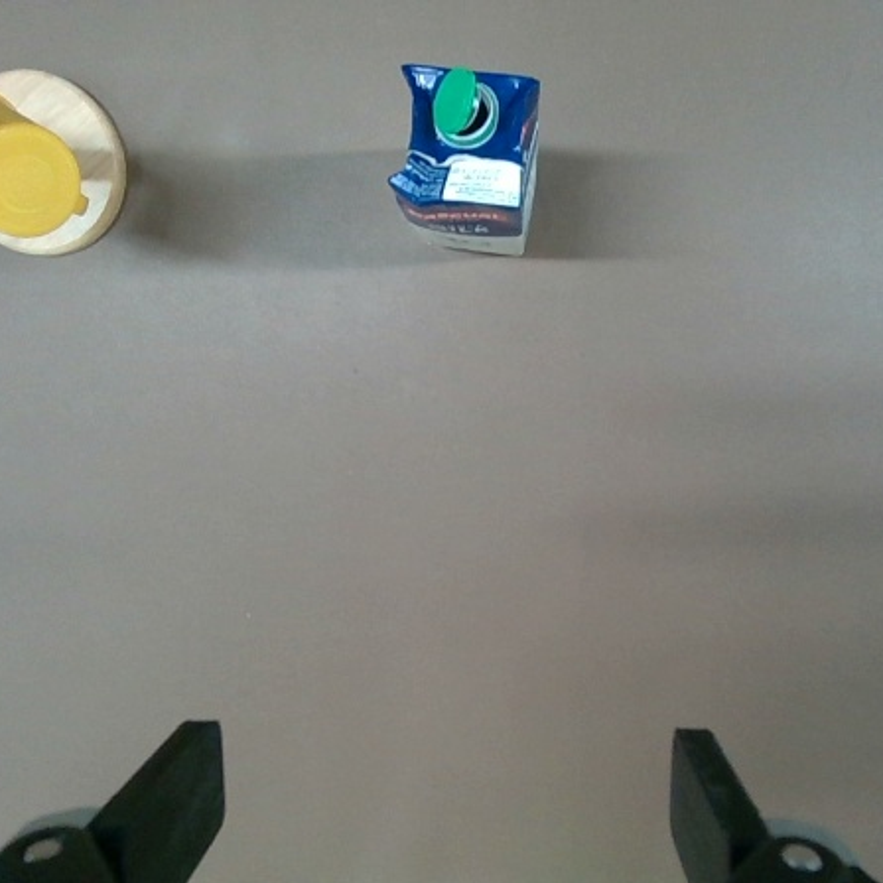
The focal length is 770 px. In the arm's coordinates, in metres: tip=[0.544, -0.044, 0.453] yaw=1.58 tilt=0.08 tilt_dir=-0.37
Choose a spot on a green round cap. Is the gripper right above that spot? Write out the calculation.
Green round cap: at (458, 89)
Where the gripper would land: (502, 465)
Gap right in the image ≈ -0.012 m
Gap up in the image ≈ 0.216 m
Image right, in the arm's axes = (cos(yaw), sin(yaw)) = (cos(1.58), sin(1.58)) = (-0.009, 1.000)
Image up, in the arm's axes = (-sin(yaw), cos(yaw)) = (-1.000, -0.009)
Move = gap right × image right + gap up × image up = -0.012 × (-0.009, 1.000) + 0.216 × (-1.000, -0.009) = (-0.216, -0.014) m
Target = tip + move = (0.544, -0.044) + (-0.216, -0.014) = (0.328, -0.058) m
Length of the move = √((-0.216)² + (-0.014)²) = 0.216 m
Lined up (within 0.02 m)? 0.216 ≥ 0.02, so no
